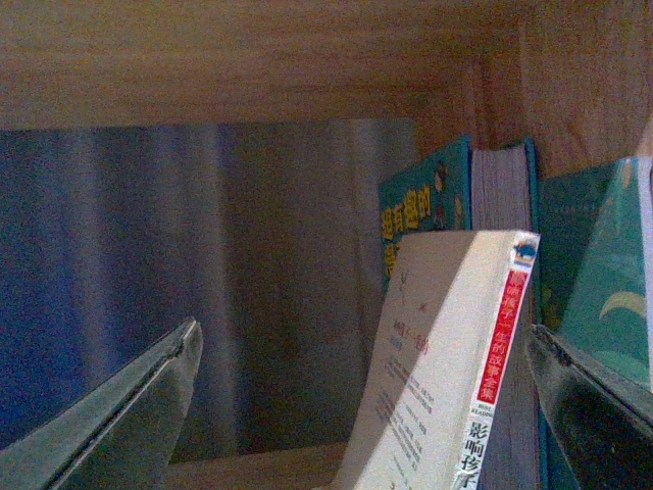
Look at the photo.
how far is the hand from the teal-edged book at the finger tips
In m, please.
0.177
